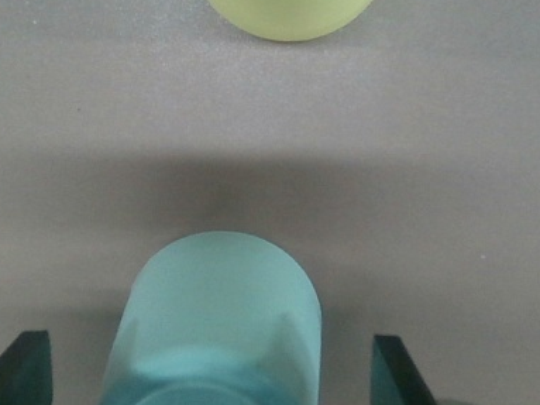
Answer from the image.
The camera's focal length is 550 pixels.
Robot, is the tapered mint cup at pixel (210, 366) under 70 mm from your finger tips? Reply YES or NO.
YES
